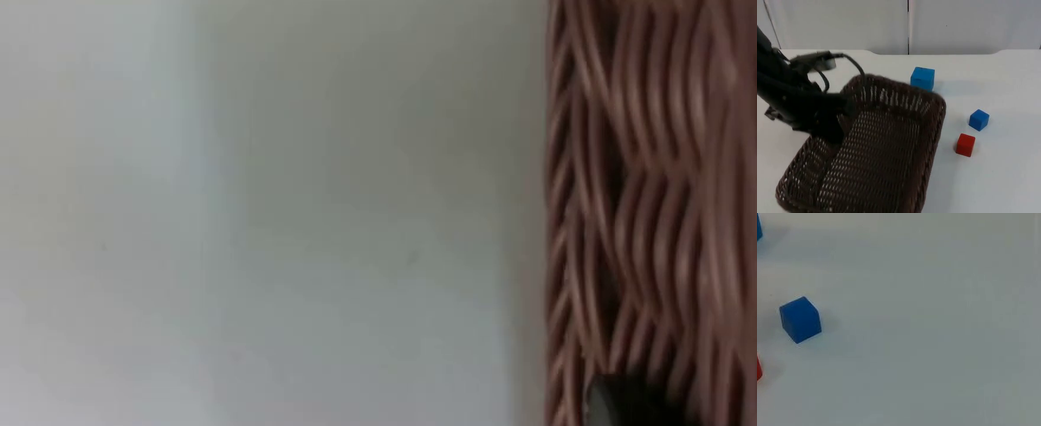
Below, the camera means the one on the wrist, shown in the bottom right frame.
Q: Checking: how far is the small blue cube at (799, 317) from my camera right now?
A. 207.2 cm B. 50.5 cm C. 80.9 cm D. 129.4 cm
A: B. 50.5 cm
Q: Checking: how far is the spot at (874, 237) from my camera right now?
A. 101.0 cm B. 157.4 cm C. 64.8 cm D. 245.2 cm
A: C. 64.8 cm
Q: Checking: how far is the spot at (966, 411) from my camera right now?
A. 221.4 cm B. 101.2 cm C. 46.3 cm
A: C. 46.3 cm
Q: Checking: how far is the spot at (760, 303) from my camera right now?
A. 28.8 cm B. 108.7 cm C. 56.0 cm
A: C. 56.0 cm
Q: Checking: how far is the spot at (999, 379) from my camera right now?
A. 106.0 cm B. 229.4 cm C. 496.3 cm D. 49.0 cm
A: D. 49.0 cm
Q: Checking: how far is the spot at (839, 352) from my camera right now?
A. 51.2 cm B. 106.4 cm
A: A. 51.2 cm
